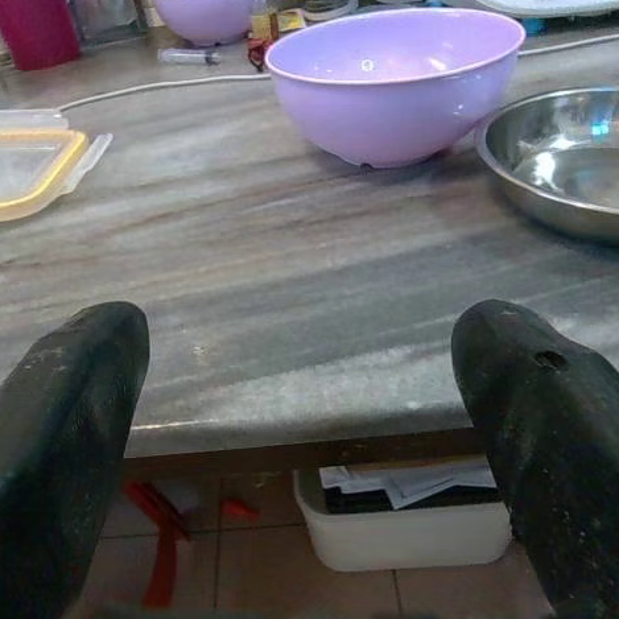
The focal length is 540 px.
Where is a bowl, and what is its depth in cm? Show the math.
Location: (401, 103)
Edges: (282, 107), (514, 66)
Span in the image = √((514 - 282)² + (107 - 66)²) = 236 px
Real span ≈ 11.8 cm
Depth = focal length × real span / span in the image = 540 × 11.8 / 236 = 27.0 cm
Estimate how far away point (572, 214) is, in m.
0.215
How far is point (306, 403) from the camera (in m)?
0.189
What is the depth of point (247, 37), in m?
0.573
